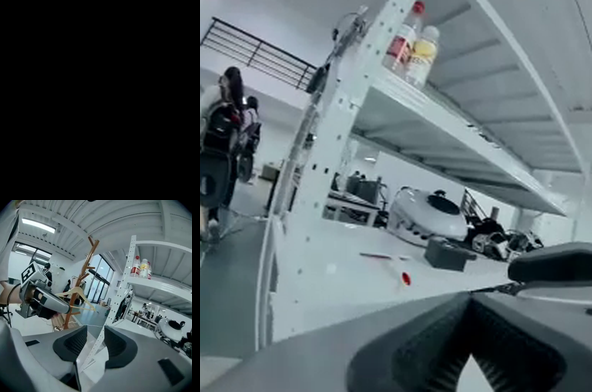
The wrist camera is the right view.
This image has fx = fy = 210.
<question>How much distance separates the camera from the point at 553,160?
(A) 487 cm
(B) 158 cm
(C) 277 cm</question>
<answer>(B) 158 cm</answer>
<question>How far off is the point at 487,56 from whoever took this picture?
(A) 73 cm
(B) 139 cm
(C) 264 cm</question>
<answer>(A) 73 cm</answer>
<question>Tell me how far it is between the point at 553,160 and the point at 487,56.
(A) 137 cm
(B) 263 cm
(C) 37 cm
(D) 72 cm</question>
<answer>(A) 137 cm</answer>
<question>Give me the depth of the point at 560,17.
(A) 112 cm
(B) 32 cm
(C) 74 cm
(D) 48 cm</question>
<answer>(A) 112 cm</answer>
